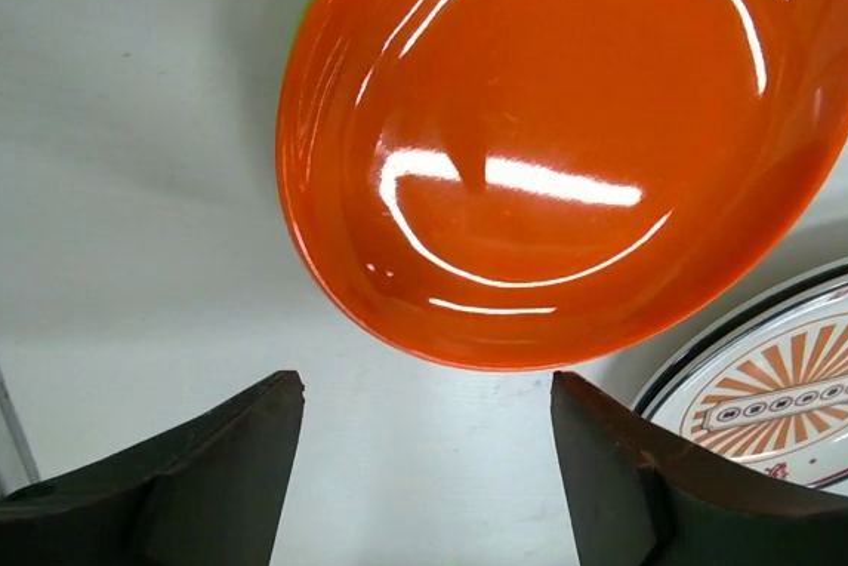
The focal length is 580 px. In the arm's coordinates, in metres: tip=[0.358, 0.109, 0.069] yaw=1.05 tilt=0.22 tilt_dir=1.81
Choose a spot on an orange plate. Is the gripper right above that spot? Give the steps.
Orange plate: pixel (540, 151)
Where the gripper would land: (405, 289)
Error right in the picture ~ 0.040 m
Error up in the picture ~ 0.039 m
Picture right, in the arm's axes = (cos(yaw), sin(yaw)) = (cos(1.05), sin(1.05)) = (0.498, 0.867)
Picture up, in the arm's axes = (-sin(yaw), cos(yaw)) = (-0.867, 0.498)
Move = error right * picture right + error up * picture up = 0.040 * (0.498, 0.867) + 0.039 * (-0.867, 0.498) = (-0.014, 0.054) m
Goal = tip + move = (0.358, 0.109) + (-0.014, 0.054) = (0.344, 0.163) m
Distance to move = sqrt((-0.014)**2 + 0.054**2) = 0.056 m
Lined up (within 0.02 m)? 0.056 >= 0.02, so no
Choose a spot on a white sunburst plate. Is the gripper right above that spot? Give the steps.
White sunburst plate: pixel (793, 388)
Where the gripper would land: (405, 289)
Error right in the picture ~ 0.175 m
Error up in the picture ~ -0.090 m
Picture right, in the arm's axes = (cos(yaw), sin(yaw)) = (cos(1.05), sin(1.05)) = (0.498, 0.867)
Picture up, in the arm's axes = (-sin(yaw), cos(yaw)) = (-0.867, 0.498)
Move = error right * picture right + error up * picture up = 0.175 * (0.498, 0.867) + (-0.090) * (-0.867, 0.498) = (0.165, 0.107) m
Goal = tip + move = (0.358, 0.109) + (0.165, 0.107) = (0.523, 0.216) m
Distance to move = sqrt(0.165**2 + 0.107**2) = 0.197 m
Lined up (within 0.02 m)? 0.197 >= 0.02, so no
